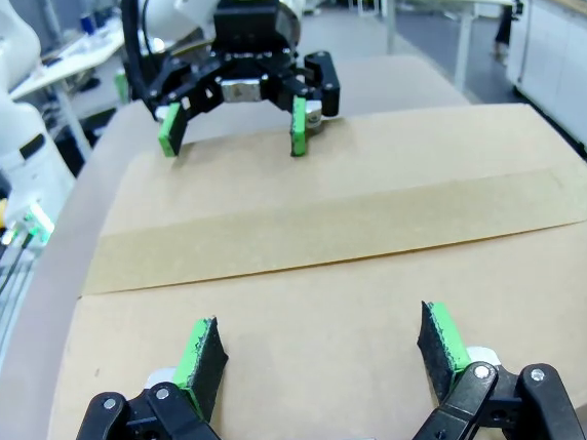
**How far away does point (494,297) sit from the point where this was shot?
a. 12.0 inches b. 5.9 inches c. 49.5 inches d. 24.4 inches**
b

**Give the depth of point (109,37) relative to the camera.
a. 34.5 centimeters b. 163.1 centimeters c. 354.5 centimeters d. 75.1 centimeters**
b

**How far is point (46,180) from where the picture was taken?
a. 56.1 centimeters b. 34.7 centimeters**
a

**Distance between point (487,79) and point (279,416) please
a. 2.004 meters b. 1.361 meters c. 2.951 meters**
c

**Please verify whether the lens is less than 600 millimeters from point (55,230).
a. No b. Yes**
b

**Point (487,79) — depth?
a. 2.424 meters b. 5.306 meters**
a

